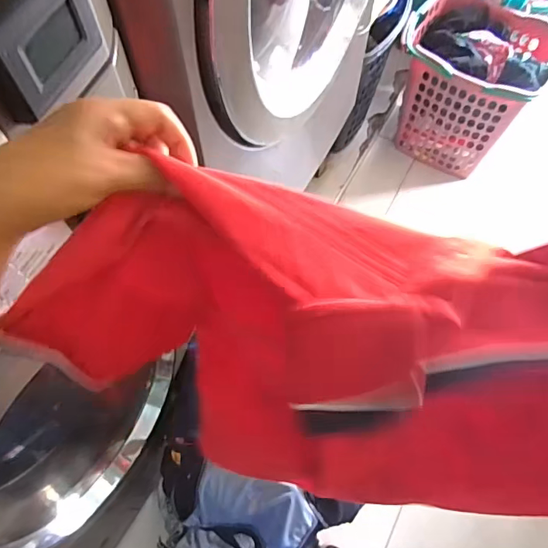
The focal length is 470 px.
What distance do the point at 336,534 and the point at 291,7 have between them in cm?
114.0

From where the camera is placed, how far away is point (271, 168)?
1.268 m

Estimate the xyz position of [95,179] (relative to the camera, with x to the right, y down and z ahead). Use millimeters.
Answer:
(-98, -49, 269)

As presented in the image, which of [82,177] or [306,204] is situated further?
[306,204]

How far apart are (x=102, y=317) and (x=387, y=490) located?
32.6 centimetres

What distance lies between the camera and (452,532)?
1102 mm

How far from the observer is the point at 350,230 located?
28.4 cm

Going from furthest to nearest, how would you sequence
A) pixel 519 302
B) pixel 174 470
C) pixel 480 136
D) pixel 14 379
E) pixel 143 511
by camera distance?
pixel 480 136
pixel 143 511
pixel 174 470
pixel 14 379
pixel 519 302

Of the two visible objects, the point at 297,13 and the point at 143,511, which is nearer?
the point at 297,13

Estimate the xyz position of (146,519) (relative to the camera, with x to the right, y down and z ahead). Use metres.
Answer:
(-0.326, 0.635, 1.137)

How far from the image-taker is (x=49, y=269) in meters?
0.297

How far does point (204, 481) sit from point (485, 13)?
155.7 cm

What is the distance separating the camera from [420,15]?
1.464 m

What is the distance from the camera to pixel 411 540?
109.8 cm

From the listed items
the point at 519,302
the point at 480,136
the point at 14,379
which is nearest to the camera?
the point at 519,302

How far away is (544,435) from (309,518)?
0.528 m

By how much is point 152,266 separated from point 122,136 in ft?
0.253

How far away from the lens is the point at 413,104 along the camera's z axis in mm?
1515

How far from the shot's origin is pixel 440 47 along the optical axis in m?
1.389

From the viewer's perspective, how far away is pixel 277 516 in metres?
0.741

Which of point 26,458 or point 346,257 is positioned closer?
point 346,257

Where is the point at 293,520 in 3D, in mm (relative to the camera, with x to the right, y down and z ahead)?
(33, 417, 735)

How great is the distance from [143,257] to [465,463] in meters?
0.315
